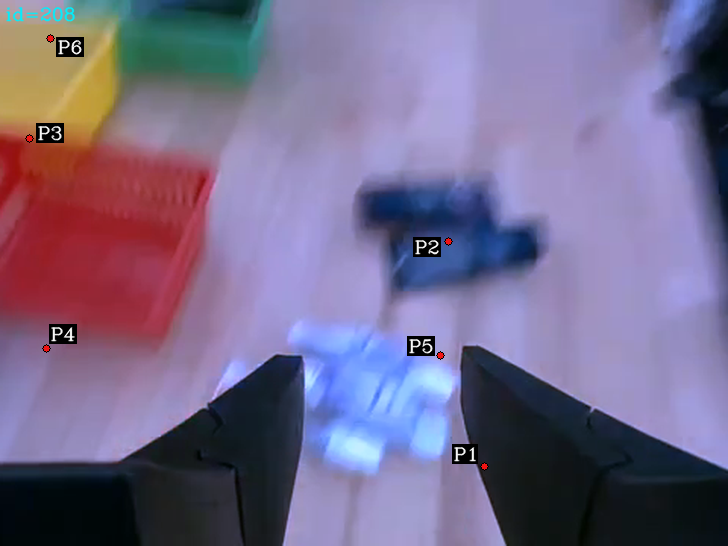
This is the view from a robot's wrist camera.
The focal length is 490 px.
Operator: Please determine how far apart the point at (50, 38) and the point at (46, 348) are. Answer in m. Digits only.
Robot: 0.242
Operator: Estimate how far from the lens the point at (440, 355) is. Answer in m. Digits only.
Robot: 0.306
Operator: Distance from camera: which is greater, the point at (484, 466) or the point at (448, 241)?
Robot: point at (448, 241)
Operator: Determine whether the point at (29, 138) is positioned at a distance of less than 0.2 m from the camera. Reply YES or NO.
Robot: NO
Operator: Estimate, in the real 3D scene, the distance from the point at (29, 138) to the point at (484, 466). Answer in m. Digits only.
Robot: 0.319
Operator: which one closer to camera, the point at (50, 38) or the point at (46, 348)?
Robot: point at (46, 348)
